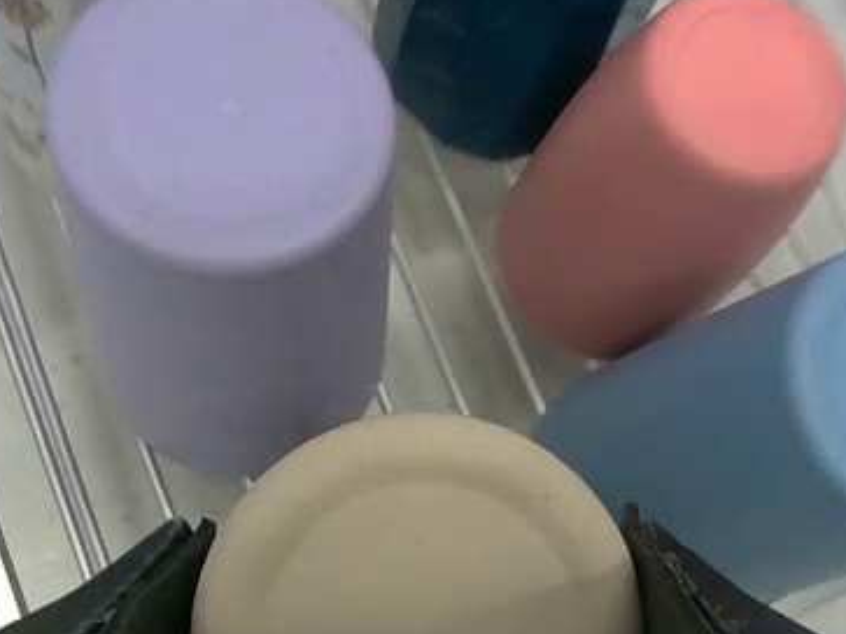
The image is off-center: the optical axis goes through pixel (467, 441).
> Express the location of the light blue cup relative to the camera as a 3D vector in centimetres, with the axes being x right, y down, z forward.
(6.9, -0.3, 16.5)
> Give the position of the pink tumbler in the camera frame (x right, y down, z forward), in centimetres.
(5.0, -6.4, 20.4)
